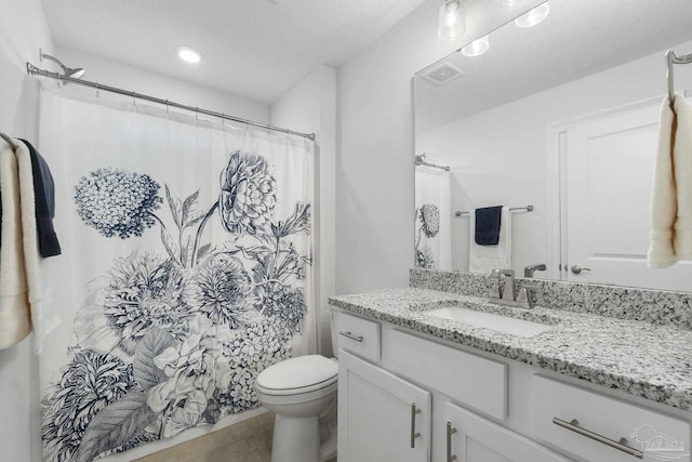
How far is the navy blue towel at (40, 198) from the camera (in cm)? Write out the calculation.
Edge pixels: (27, 140), (47, 258)
True size: about 38.5 cm
Size in the image = sqrt((47 - 27)^2 + (258 - 140)^2) = 120 px
Focal length: about 300 px
Distance from the camera = focal length * true size / size in the image = 300 * 38.5 / 120 = 96.2 cm
